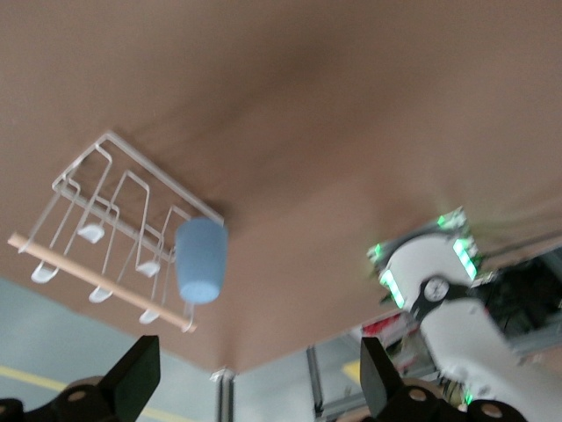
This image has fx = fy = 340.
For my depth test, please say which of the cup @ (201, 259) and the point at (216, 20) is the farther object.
The cup @ (201, 259).
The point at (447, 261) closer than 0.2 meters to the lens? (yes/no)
No.
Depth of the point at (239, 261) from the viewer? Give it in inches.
About 25.9 inches.
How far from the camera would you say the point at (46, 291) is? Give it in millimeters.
About 657 millimeters.
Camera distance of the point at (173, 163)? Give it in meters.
About 0.491 meters.
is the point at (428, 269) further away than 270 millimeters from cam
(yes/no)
Yes.
